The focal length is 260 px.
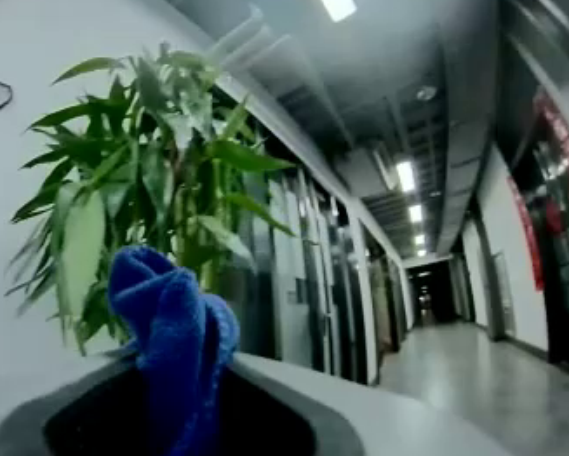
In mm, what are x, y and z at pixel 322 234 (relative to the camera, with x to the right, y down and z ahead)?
(406, 64, 2908)

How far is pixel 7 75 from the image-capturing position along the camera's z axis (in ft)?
1.552

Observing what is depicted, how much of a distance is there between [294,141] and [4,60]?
2559 mm

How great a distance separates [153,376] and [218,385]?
2.3 centimetres

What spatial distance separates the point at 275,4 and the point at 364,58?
3.490ft

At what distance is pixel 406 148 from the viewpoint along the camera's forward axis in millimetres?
4094

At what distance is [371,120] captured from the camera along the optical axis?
11.032ft

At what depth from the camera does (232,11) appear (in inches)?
69.31

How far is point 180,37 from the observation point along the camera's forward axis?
149.5 cm

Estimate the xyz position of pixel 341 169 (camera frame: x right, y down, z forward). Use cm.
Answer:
(84.4, -82.5, 391.2)

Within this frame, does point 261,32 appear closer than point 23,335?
No

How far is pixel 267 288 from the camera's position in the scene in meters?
1.772

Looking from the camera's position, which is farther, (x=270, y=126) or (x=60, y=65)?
(x=270, y=126)

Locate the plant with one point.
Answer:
(150, 171)

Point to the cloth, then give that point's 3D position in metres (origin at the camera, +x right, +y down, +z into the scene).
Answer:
[171, 380], at (-0.034, 0.052, 0.075)

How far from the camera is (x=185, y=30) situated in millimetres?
1586

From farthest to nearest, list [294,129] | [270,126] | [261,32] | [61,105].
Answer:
[294,129], [270,126], [261,32], [61,105]

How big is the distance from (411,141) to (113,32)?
405.9 centimetres

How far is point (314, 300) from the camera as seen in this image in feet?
7.854
